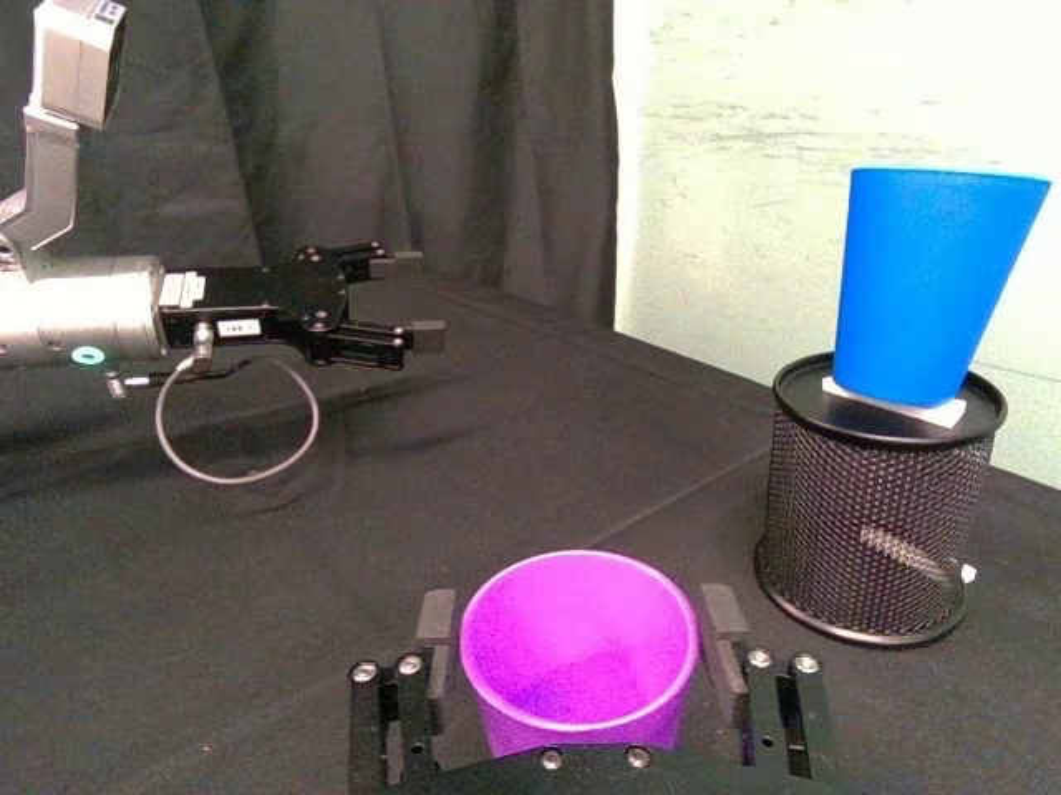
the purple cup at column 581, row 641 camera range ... 17.5 cm.
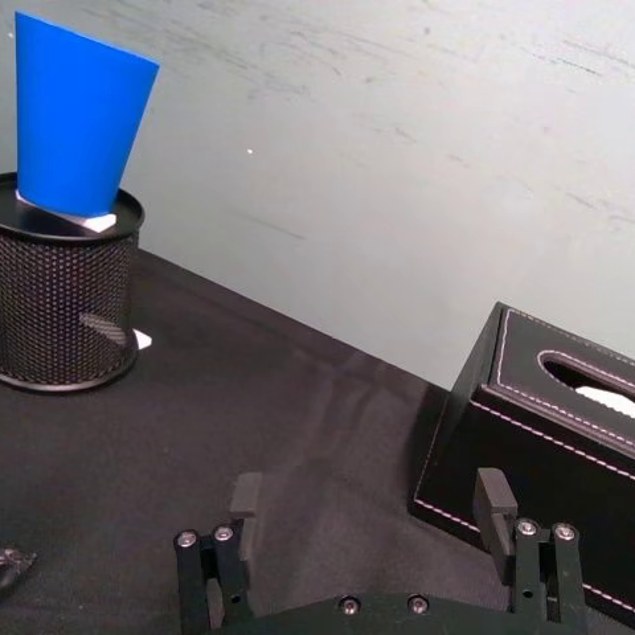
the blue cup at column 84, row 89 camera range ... 22.8 cm.
